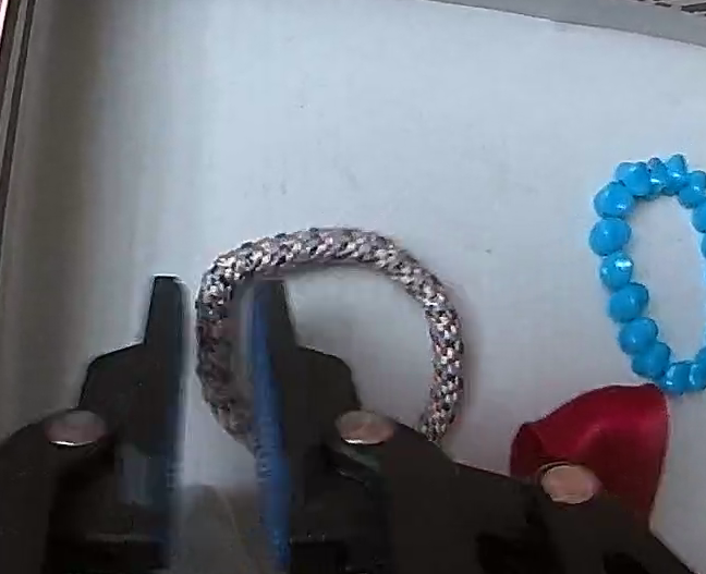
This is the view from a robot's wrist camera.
[request] How far into the scene is point (x=701, y=35), counting from the camera?
[reply] about 18.9 cm
[request] Along the viewing direction, how far away is the white box at (x=438, y=71)?
[reply] about 16.4 cm
[request] In terms of depth, which comes first from the camera: point (x=266, y=12) or point (x=428, y=516)?
[reply] point (x=428, y=516)
[request] So is point (x=247, y=159) further from the camera than 30 cm, would you say? Yes or no?
[reply] no
[request] How far off is point (x=622, y=306) from whoever took this picture?
[reply] about 16.8 cm
[request] Please compute the straight-line distance between the white box at (x=438, y=71) and point (x=449, y=352).
[reply] about 7.0 cm
